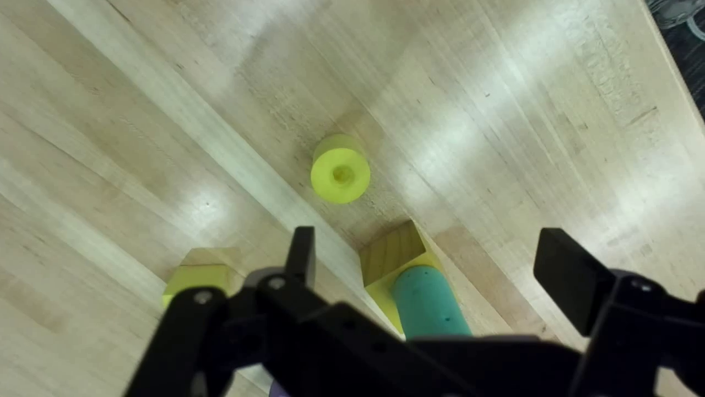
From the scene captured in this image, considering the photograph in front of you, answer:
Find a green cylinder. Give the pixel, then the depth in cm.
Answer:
(430,303), 23.8 cm

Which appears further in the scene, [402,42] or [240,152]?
[240,152]

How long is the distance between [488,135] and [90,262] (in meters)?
0.315

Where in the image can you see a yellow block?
(392, 251)

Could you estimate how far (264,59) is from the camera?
263mm

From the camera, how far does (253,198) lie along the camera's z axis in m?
0.298

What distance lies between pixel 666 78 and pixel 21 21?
0.422 metres

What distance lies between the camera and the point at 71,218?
11.67 inches

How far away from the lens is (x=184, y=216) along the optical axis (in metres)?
0.301

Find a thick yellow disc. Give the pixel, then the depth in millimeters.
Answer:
[340,190], 258 millimeters

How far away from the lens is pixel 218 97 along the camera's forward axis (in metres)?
0.270

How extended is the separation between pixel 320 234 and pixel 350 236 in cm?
2.3

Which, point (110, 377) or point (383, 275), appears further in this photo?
point (110, 377)

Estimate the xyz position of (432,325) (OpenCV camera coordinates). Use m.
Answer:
(0.044, 0.069, 0.222)

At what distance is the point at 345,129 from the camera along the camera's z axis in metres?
0.283

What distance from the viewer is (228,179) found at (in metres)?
0.292

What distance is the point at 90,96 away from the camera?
0.869ft

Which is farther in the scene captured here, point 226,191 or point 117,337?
point 117,337

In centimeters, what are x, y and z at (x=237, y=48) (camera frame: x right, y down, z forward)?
(-7.4, -9.6, 25.9)

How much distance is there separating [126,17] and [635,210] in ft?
1.280
